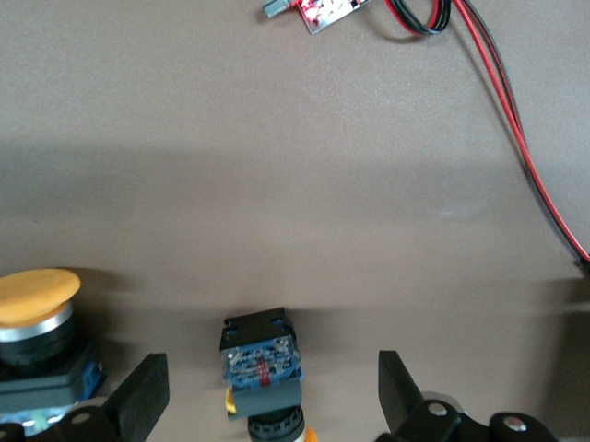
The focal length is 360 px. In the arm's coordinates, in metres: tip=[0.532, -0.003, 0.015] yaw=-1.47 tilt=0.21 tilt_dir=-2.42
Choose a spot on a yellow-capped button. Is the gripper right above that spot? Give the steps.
Yellow-capped button: at (263, 377)
Spot straight below the gripper: (275, 359)
Error right in the image ≈ -0.006 m
Error up in the image ≈ -0.007 m
Image right, in the arm's axes = (cos(yaw), sin(yaw)) = (cos(-1.47), sin(-1.47)) = (0.101, -0.995)
Image up, in the arm's axes = (-sin(yaw), cos(yaw)) = (0.995, 0.101)
Move = error right × image right + error up × image up = -0.006 × (0.101, -0.995) + (-0.007) × (0.995, 0.101) = (-0.008, 0.005) m
New position = tip + move = (0.532, -0.003) + (-0.008, 0.005) = (0.524, 0.002) m
Distance to move = √((-0.008)² + 0.005²) = 0.009 m
Lined up (within 0.02 m)? 0.009 < 0.02, so yes
